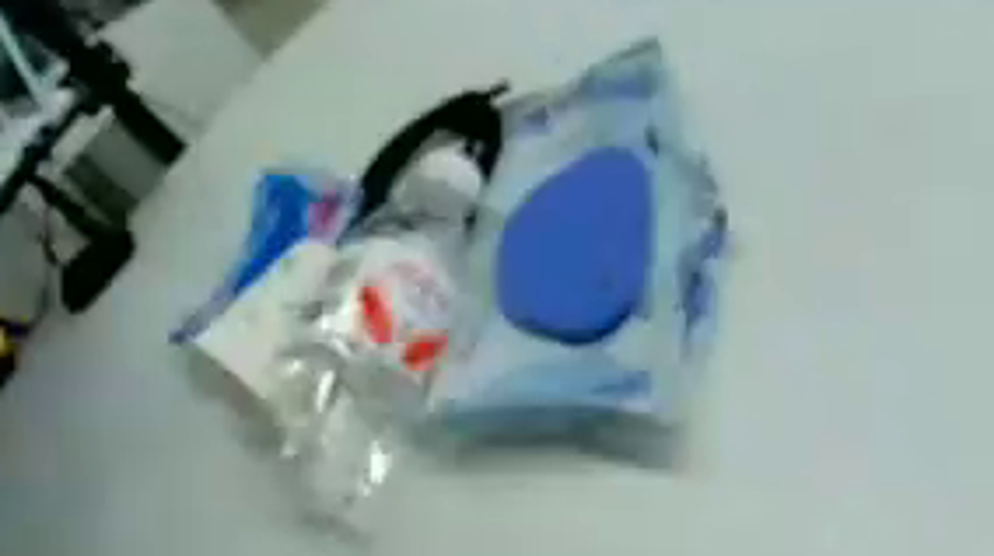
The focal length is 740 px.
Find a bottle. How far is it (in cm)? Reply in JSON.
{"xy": [372, 333], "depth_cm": 29.6}
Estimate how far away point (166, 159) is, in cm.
87.2
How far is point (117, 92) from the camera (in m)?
0.78
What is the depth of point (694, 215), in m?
0.29
